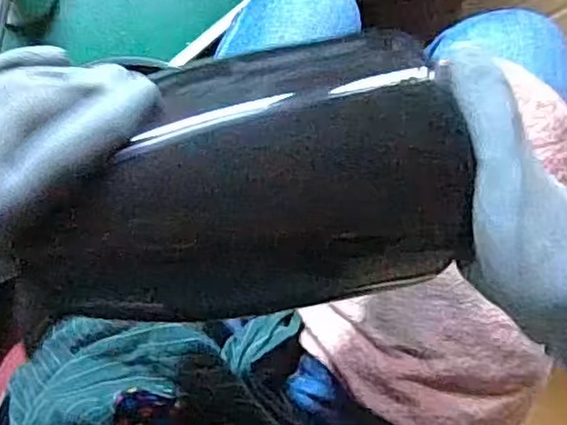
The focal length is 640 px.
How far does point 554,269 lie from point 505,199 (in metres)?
0.032

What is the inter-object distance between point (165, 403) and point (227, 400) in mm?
44

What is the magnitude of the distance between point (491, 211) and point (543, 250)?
0.077ft

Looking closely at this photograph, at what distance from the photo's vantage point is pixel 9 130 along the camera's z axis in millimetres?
227

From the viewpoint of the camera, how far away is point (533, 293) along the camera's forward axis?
0.942 feet

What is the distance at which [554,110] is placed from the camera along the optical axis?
0.476 metres

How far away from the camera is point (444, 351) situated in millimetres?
484

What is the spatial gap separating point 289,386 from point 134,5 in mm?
346

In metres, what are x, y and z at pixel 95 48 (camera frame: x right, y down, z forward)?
(-0.160, -0.139, 0.508)

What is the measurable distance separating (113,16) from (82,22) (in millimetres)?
28

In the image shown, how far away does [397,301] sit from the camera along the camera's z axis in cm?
49.8

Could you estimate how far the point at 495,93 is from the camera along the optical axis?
0.927 ft

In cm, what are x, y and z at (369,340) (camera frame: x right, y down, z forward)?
(5.8, 9.4, 51.5)

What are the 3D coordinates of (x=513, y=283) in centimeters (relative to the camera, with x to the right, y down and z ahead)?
(8.8, 2.7, 28.8)

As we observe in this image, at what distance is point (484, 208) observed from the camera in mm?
290

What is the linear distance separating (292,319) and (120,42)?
0.910 ft

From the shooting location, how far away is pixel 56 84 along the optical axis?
0.241m

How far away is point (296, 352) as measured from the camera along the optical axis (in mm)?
572
